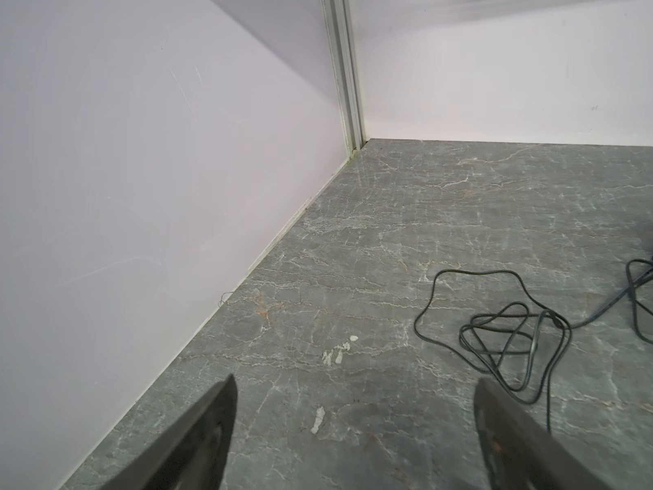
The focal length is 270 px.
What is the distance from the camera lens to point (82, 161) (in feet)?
0.83

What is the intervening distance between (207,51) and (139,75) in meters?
0.09

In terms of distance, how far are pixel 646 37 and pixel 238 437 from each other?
62.5 cm

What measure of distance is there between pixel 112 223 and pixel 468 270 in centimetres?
35.6

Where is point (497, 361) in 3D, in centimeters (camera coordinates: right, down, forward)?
(13.8, 8.8, 21.3)

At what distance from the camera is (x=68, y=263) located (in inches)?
10.05

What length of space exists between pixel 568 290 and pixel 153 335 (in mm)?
429

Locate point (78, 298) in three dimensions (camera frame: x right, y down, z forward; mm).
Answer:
(-219, 45, 265)

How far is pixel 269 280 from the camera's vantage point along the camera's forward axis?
13.50 inches

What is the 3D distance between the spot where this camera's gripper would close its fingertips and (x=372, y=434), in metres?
0.14

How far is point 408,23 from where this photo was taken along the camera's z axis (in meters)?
0.44

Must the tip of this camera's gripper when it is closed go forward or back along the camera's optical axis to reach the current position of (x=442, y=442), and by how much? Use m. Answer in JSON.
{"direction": "forward", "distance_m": 0.093}

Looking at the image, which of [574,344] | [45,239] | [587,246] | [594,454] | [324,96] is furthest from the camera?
[324,96]

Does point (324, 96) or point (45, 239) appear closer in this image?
point (45, 239)

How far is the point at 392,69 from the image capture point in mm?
495

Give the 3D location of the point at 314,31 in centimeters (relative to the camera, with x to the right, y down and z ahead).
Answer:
(-1.7, -33.5, 46.1)

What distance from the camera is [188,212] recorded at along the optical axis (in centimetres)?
34.0

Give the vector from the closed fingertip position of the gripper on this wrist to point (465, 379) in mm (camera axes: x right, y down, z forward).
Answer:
(103, 49, 116)

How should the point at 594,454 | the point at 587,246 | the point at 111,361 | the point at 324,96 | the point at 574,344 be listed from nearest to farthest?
the point at 594,454, the point at 574,344, the point at 587,246, the point at 111,361, the point at 324,96

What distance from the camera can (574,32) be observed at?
350mm

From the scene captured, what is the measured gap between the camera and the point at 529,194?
1.121 ft

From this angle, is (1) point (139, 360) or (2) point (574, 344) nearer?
(2) point (574, 344)

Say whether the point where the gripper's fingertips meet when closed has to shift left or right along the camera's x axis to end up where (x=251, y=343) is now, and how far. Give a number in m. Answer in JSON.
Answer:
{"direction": "left", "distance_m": 0.081}

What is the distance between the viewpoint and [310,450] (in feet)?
0.68

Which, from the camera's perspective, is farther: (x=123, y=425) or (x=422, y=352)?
(x=123, y=425)

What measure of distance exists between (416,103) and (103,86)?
1.512ft

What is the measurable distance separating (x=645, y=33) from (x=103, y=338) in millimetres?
708
